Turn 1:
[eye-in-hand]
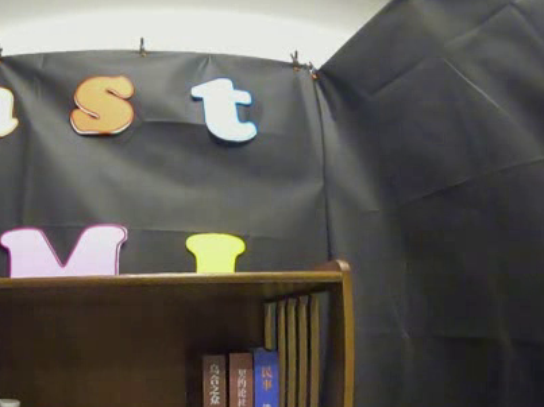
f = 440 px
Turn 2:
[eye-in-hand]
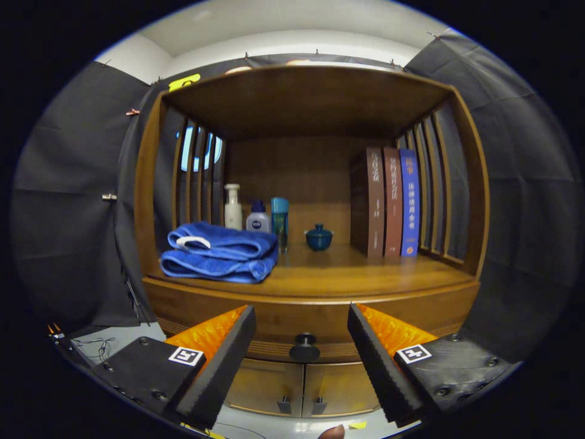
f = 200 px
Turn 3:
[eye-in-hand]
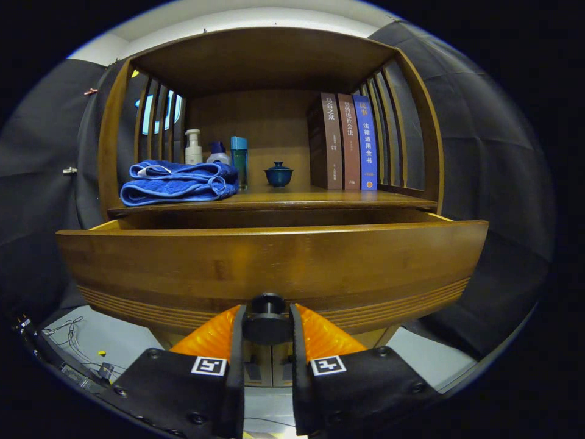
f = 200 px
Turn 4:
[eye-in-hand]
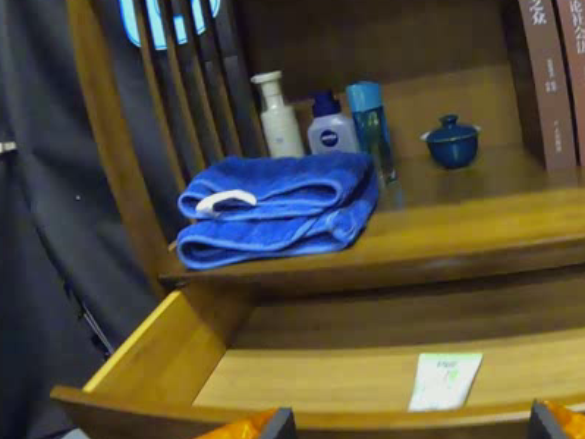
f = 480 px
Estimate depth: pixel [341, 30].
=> 64 cm, roughly.
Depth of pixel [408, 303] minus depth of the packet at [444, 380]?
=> Just about 13 cm.
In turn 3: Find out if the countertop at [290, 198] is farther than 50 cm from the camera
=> No.
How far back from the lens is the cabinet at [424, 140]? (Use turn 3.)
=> Approximately 26 cm.
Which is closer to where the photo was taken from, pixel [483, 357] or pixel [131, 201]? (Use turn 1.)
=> Should be pixel [483, 357].
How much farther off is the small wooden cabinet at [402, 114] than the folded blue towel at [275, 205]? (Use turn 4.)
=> Around 23 cm deeper.
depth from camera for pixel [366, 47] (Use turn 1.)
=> It's roughly 150 cm from the lens.
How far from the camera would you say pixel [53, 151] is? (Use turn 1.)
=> That's 124 cm.
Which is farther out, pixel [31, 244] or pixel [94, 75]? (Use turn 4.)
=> Pixel [31, 244] lies farther out.
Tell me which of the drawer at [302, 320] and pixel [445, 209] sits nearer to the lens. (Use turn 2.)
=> The drawer at [302, 320] sits closer.
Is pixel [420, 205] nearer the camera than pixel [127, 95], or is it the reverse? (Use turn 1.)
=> Pretty sure it's pixel [420, 205].
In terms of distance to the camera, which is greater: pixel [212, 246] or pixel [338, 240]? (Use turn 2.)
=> I think pixel [338, 240].
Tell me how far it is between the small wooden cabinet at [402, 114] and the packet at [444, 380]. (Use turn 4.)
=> That's roughly 45 cm.
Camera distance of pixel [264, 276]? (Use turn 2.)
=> Pixel [264, 276] sits about 27 cm away.
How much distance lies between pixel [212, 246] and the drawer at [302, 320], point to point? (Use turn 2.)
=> 19 cm
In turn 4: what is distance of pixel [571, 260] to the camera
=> Pixel [571, 260] sits about 43 cm away.
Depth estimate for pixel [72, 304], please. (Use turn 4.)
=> That's 131 cm.
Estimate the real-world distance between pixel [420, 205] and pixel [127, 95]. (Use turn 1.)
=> That's roughly 99 cm.
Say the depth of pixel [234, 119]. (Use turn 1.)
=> Its depth is about 151 cm.
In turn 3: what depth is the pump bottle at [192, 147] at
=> The pump bottle at [192, 147] sits about 41 cm away.
